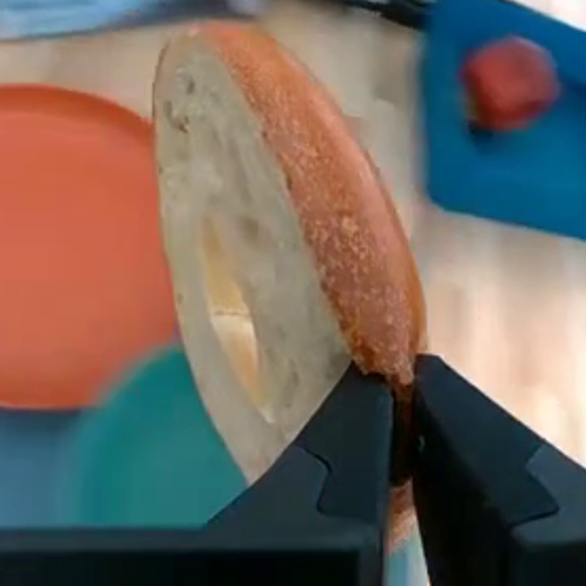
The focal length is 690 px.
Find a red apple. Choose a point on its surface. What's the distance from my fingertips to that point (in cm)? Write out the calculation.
Where the fingertips would meet: pixel (405, 381), depth ≈ 10.9 cm
Red apple: pixel (510, 75), depth ≈ 54.7 cm
Forward = object depth - fingertip depth = 54.7 - 10.9 = 43.8 cm
Right of the fingertips ≈ 12.7 cm
Down from the fingertips ≈ -17.1 cm
Straight-line distance = √(forward² + right² + down²) = √(43.8² + 12.7² + (-17.1)²) = 48.7 cm
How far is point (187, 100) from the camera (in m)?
0.134
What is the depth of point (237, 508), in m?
0.061
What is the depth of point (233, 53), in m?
0.117
